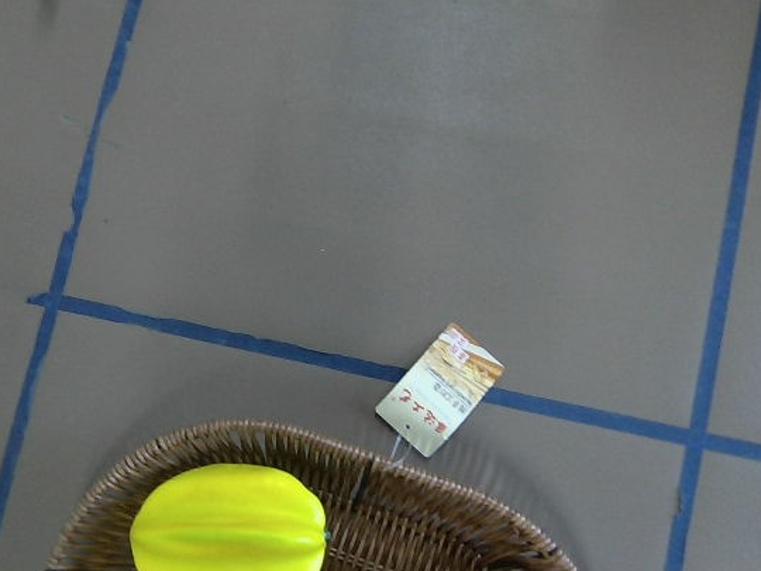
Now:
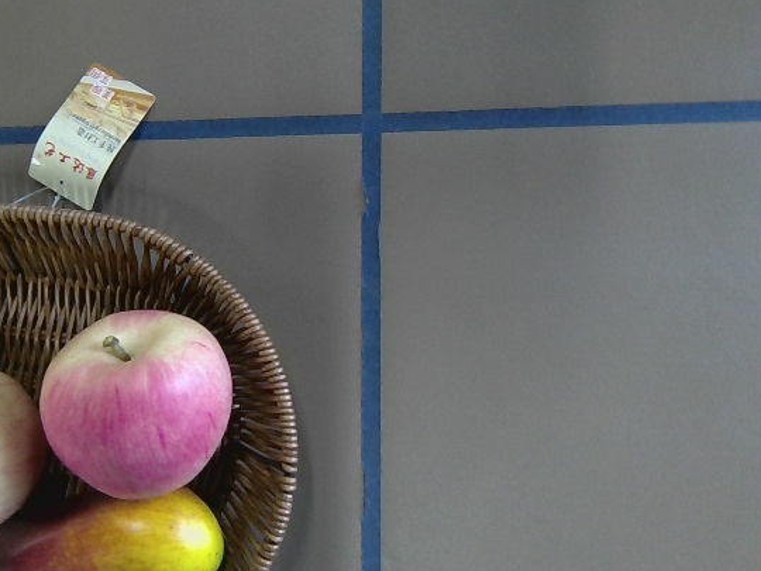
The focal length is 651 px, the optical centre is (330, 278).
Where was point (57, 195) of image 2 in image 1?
[398, 435]
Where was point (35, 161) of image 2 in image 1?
[387, 402]
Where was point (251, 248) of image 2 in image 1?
[567, 525]
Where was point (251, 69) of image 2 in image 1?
[596, 365]
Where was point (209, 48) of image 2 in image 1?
[561, 337]
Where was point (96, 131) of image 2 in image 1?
[450, 390]
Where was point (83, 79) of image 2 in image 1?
[442, 336]
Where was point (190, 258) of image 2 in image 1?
[556, 551]
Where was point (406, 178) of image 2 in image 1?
[719, 495]
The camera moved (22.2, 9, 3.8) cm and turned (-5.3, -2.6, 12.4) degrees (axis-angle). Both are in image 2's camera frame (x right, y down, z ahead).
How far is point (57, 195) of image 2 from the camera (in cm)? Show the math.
In image 1: (398, 435)
Lens distortion: small
Without the rotation = (398, 435) rotated by (5.3, 2.6, -12.4) degrees = (452, 353)
Disparity in x = 452 − 57 = 395 px
Pixels from centre = 452 − 330 = 122 px
Depth = (focal length × move right − pixels from centre × move ahead) ÷ disparity = (651 × 22.2 − 122 × 3.8) ÷ 395 = (14452.2 − 463.6) ÷ 395 = 13988.6 ÷ 395 = 35.4 cm
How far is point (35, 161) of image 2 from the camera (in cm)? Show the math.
In image 1: (387, 402)
Lens distortion: small
Without the rotation = (387, 402) rotated by (5.3, 2.6, -12.4) degrees = (435, 323)
Disparity in x = 435 − 35 = 400 px
Pixels from centre = 435 − 330 = 105 px
Depth = (focal length × move right − pixels from centre × move ahead) ÷ disparity = (651 × 22.2 − 105 × 3.8) ÷ 400 = (14452.2 − 399) ÷ 400 = 14053.2 ÷ 400 = 35.1 cm
